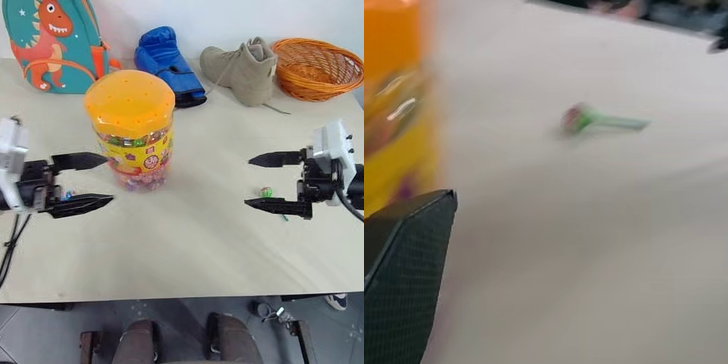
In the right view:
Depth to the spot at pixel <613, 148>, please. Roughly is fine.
approximately 417 mm
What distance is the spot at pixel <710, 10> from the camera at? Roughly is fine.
approximately 338 mm
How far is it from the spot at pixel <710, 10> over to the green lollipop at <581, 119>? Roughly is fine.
approximately 162 mm
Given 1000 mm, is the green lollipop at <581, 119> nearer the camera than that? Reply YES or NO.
YES
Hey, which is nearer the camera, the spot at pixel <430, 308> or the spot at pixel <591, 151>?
the spot at pixel <430, 308>
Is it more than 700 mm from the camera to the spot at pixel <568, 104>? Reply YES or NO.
NO
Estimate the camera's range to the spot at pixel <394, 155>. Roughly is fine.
approximately 146 mm
